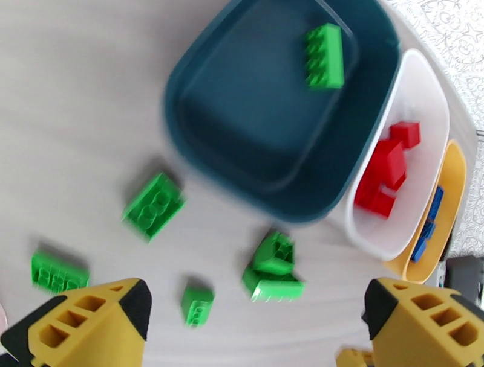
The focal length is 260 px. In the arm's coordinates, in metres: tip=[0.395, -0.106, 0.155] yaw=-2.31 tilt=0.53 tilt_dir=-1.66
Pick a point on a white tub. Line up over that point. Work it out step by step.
White tub: at (417, 84)
Where the gripper would land: (181, 209)
Gap right in the image ≈ 0.296 m
Gap up in the image ≈ 0.147 m
Image right, in the arm's axes = (cos(yaw), sin(yaw)) = (cos(-2.31), sin(-2.31)) = (-0.674, -0.739)
Image up, in the arm's axes = (-sin(yaw), cos(yaw)) = (0.739, -0.674)
Move = gap right * image right + gap up * image up = 0.296 * (-0.674, -0.739) + 0.147 * (0.739, -0.674) = (-0.091, -0.318) m
New position = tip + move = (0.395, -0.106) + (-0.091, -0.318) = (0.304, -0.424) m
Distance to move = sqrt((-0.091)^2 + (-0.318)^2) = 0.331 m
Lined up before the move (within 0.02 m)? 0.331 >= 0.02, so no
